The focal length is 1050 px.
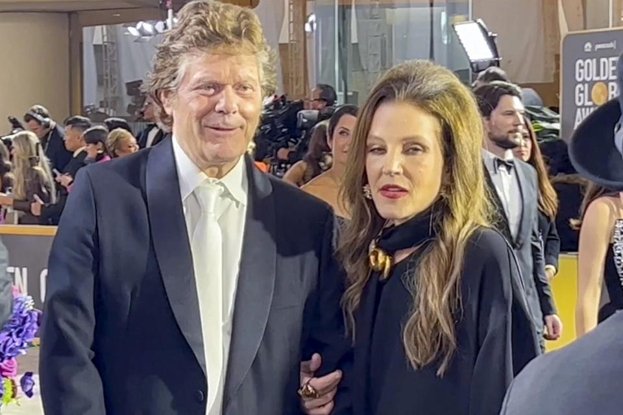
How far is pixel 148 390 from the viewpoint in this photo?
1.78 m

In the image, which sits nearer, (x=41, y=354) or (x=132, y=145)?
(x=41, y=354)

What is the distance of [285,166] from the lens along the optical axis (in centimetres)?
830

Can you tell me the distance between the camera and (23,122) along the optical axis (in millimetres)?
13508

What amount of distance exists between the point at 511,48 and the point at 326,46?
2.00 m

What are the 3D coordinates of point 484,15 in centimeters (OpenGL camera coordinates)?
(182, 202, -1103)

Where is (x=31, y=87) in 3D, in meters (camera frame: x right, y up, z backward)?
(-4.15, 1.78, -15.55)

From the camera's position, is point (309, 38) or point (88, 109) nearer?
point (309, 38)

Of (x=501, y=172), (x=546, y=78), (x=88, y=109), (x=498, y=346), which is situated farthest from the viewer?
(x=88, y=109)

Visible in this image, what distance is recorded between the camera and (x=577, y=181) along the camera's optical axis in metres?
5.30

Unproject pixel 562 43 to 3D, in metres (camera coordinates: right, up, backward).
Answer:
(1.31, 0.85, -5.45)

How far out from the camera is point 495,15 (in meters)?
11.0

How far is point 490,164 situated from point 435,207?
2.09 metres

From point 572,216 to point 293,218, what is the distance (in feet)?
11.6

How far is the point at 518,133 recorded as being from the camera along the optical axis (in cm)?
427

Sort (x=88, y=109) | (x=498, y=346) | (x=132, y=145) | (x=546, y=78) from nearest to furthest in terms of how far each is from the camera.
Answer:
(x=498, y=346), (x=132, y=145), (x=546, y=78), (x=88, y=109)

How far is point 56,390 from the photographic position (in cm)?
177

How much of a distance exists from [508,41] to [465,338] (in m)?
9.78

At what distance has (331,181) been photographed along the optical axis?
13.7ft

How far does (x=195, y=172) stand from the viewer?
1.86 m

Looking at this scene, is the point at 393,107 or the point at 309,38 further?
the point at 309,38

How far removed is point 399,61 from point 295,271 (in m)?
9.28

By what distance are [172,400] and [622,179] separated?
100cm
